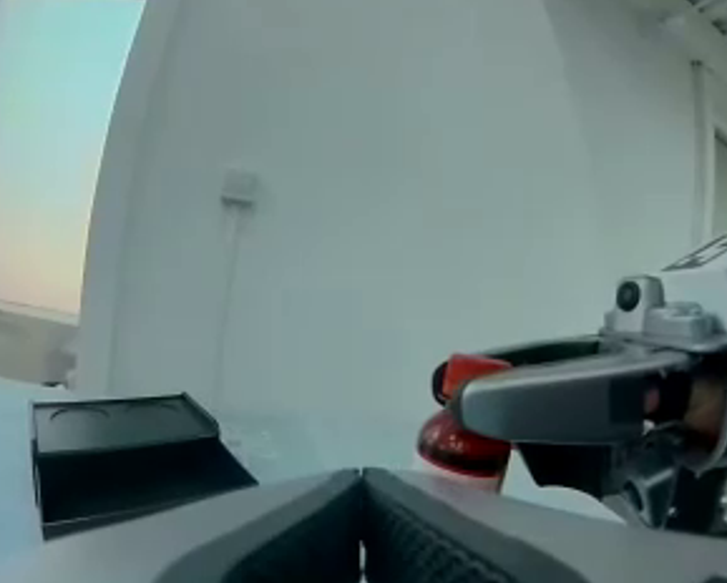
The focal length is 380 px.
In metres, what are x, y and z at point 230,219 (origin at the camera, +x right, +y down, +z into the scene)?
(-0.347, -0.187, 0.950)

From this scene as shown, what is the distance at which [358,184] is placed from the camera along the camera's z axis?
1.022 meters

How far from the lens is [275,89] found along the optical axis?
0.947 metres

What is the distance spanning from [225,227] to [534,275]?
95.9 cm

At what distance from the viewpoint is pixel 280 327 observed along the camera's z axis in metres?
1.001

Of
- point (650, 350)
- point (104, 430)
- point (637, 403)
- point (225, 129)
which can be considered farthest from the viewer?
point (225, 129)

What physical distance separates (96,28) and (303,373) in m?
1.454

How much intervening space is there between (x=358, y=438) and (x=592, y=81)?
148.8cm

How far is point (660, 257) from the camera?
53.80 inches

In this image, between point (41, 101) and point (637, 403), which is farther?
point (41, 101)

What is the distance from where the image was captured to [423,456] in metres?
0.151

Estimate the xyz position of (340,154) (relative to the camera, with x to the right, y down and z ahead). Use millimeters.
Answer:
(-62, -377, 1004)

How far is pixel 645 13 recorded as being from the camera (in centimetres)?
127.0

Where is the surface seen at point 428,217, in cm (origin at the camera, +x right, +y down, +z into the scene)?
(19.0, -21.6, 107.9)

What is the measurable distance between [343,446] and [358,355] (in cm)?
39.0

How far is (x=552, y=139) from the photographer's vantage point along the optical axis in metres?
1.172

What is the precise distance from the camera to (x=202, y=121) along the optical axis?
2.984 feet

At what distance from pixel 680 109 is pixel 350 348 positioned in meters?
1.867

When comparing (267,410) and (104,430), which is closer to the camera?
(104,430)

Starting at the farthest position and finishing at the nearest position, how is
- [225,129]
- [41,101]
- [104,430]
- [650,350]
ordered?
[41,101], [225,129], [104,430], [650,350]

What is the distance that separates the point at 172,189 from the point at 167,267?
0.668ft

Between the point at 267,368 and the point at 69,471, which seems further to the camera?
the point at 267,368

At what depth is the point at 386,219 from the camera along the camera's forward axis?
41.30 inches
